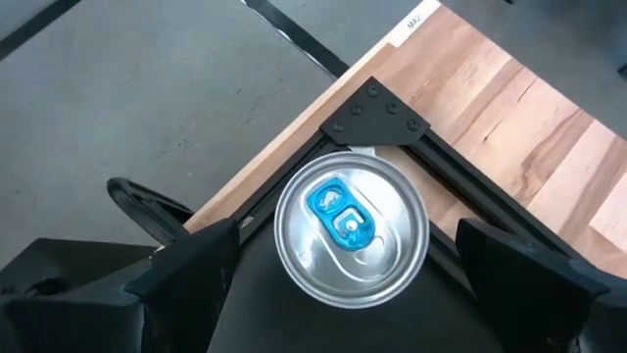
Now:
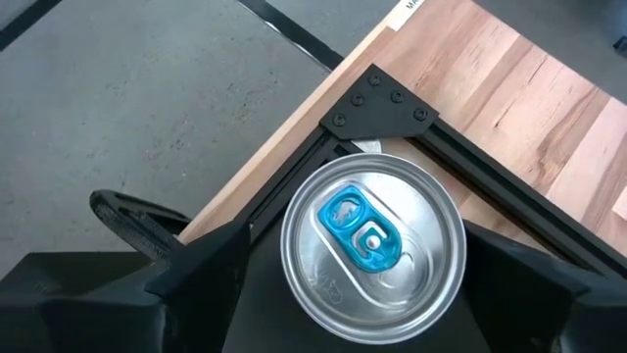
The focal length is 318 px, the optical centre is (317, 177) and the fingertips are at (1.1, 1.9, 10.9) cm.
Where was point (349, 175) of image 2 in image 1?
[335, 169]
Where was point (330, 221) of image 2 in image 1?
[317, 206]
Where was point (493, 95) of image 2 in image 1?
[484, 111]
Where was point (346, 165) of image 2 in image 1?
[332, 161]
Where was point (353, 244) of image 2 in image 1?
[334, 226]
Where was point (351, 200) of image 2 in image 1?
[335, 190]
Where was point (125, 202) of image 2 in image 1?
[137, 190]
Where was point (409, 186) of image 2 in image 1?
[386, 182]
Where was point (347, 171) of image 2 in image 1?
[333, 166]
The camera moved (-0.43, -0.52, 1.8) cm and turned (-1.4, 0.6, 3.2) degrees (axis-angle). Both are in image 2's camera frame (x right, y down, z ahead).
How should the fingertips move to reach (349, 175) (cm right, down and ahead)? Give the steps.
Same point in image 1: (335, 169)
Lens distortion: small
Corrected for the turn = (335, 169) rotated by (1.4, -0.6, -3.2) degrees = (331, 160)
Disparity in x = 331 - 349 = -18 px
Pixels from centre = 331 - 317 = 14 px
Depth = (focal length × move right - pixels from centre × move ahead) / disparity = (318 × (-0.43) - 14 × 1.8) / (-18) = (-136.74 - 25.2) / (-18) = -161.94 / (-18) = 9.0 cm
Right of the camera = (x - centre x) × depth / focal length = (349 - 317) × 9.0 / 318 = 0.9 cm
Down from the camera = (y - centre y) × depth / focal length = (175 - 177) × 9.0 / 318 = -0.1 cm
Offset = (right, down, depth) - fingertips = (0.9, -0.1, 9.0) - (1.1, 1.9, 10.9) = (-0.2, -2.0, -1.9) cm
Is that point where the fingertips would close? no
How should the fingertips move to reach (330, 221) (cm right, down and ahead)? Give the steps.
Same point in image 1: (317, 206)
Lens distortion: small
Corrected for the turn = (317, 206) rotated by (1.4, -0.6, -3.2) degrees = (315, 198)
Disparity in y = 198 - 221 = -23 px
Pixels from centre = 198 - 177 = 21 px
Depth = (focal length × move down - pixels from centre × move ahead) / disparity = (318 × (-0.52) - 21 × 1.8) / (-23) = (-165.36 - 37.8) / (-23) = -203.16 / (-23) = 8.8 cm
Right of the camera = (x - centre x) × depth / focal length = (330 - 317) × 8.8 / 318 = 0.4 cm
Down from the camera = (y - centre y) × depth / focal length = (221 - 177) × 8.8 / 318 = 1.2 cm
Offset = (right, down, depth) - fingertips = (0.4, 1.2, 8.8) - (1.1, 1.9, 10.9) = (-0.7, -0.7, -2.1) cm
Is that point where the fingertips would close? maybe
